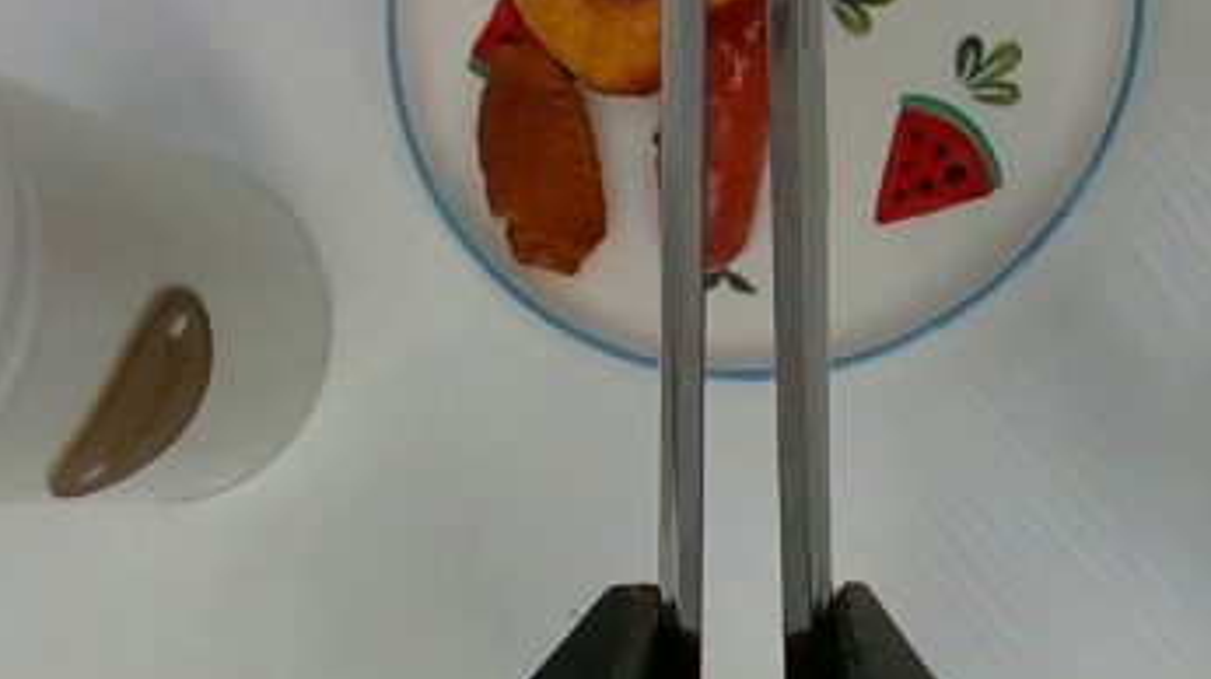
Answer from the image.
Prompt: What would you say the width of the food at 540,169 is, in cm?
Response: 3

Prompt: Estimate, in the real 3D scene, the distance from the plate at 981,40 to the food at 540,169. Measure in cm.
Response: 12

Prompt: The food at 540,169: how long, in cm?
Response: 7

